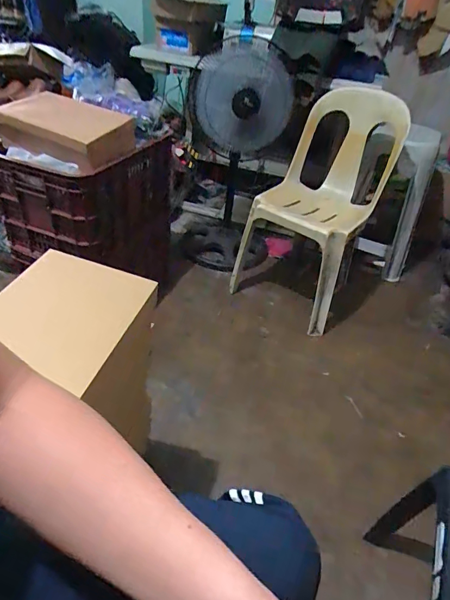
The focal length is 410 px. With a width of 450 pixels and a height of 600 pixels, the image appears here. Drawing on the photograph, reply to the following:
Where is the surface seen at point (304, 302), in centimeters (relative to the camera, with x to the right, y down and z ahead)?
(33.3, 1.0, 169.5)

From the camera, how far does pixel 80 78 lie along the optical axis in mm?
1746

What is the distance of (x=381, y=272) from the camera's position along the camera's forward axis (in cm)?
188.2

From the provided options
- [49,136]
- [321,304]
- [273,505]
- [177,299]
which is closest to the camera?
[273,505]

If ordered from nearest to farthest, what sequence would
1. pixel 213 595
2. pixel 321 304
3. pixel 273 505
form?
pixel 213 595 < pixel 273 505 < pixel 321 304

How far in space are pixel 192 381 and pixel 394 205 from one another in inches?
52.96

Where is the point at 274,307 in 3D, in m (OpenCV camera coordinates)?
(0.199, 0.030, 1.640)

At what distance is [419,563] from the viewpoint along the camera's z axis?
930 mm

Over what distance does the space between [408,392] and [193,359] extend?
73.9 centimetres

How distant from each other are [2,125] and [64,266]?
0.415 meters

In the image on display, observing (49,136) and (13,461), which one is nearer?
(13,461)

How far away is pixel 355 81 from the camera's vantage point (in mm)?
1481

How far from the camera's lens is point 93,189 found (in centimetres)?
103.0

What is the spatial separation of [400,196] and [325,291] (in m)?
0.848

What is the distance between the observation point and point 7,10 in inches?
73.86

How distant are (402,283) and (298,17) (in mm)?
1105

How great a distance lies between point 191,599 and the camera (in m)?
0.264

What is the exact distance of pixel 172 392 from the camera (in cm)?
129.9

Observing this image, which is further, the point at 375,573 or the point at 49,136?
the point at 49,136

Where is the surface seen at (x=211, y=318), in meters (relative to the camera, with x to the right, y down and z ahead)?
(-0.052, 0.074, 1.593)

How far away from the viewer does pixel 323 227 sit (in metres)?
1.324

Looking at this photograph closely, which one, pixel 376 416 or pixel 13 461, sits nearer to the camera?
pixel 13 461

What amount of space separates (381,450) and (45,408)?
1.136m
